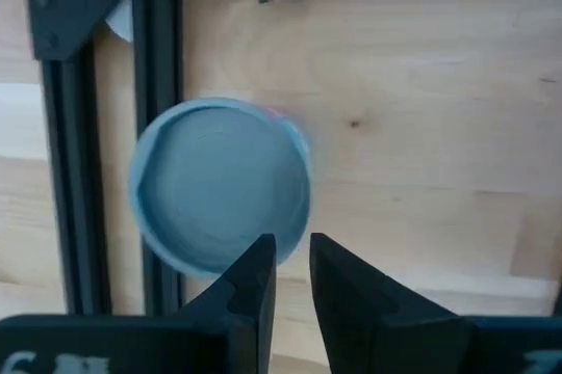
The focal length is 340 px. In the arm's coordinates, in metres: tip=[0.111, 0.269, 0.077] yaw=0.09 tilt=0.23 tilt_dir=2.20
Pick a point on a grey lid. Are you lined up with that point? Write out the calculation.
Grey lid: at (220, 181)
Where the gripper would land: (291, 235)
Error right in the image ≈ -0.026 m
Error up in the image ≈ 0.020 m
Image right, in the arm's axes = (cos(yaw), sin(yaw)) = (cos(0.09), sin(0.09)) = (0.996, 0.090)
Image up, in the arm's axes = (-sin(yaw), cos(yaw)) = (-0.090, 0.996)
Move = error right * image right + error up * image up = -0.026 * (0.996, 0.090) + 0.020 * (-0.090, 0.996) = (-0.028, 0.018) m
Goal = tip + move = (0.111, 0.269) + (-0.028, 0.018) = (0.083, 0.287) m
Distance to move = sqrt((-0.028)^2 + 0.018^2) = 0.033 m
Lined up (within 0.02 m)? 0.033 >= 0.02, so no
